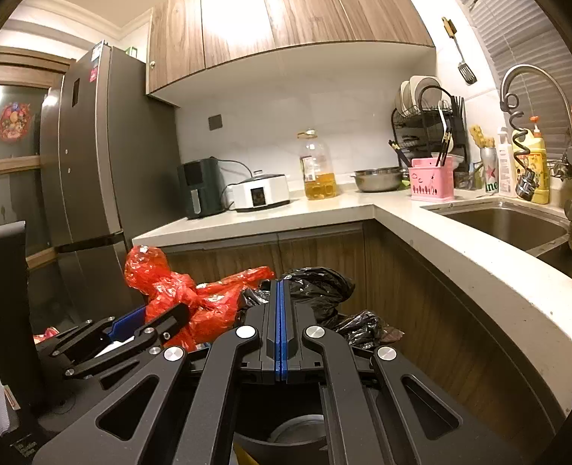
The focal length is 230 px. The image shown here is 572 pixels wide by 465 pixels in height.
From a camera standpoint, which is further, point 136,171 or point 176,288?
point 136,171

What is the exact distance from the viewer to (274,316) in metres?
0.098

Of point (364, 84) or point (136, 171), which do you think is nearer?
point (136, 171)

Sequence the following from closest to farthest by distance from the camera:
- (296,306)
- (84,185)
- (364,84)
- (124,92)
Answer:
(296,306) → (84,185) → (124,92) → (364,84)

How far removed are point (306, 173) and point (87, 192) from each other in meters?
1.013

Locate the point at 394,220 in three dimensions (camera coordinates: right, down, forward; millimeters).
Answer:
(263, -28, 512)

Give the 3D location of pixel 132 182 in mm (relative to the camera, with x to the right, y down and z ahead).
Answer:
(-712, -234, 879)

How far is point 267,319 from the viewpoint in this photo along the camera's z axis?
0.318ft

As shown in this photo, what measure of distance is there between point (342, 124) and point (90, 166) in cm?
129.5

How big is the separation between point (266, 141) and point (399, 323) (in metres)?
1.131

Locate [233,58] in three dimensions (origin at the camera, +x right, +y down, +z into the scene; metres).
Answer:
(-0.239, -0.809, 0.821)

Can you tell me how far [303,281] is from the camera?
15.6 centimetres

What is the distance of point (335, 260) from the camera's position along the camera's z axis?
797mm

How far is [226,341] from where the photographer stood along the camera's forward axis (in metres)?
0.076

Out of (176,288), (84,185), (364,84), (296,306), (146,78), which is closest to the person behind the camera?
(296,306)

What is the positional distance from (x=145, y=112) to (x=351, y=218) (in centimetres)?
115.1

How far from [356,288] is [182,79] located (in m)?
1.250

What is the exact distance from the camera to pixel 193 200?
3.519 ft

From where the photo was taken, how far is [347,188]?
1.221 m

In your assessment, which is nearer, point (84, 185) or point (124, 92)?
point (84, 185)

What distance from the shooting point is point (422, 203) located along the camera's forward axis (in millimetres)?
600

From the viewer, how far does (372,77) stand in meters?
1.080

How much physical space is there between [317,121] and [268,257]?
0.852m
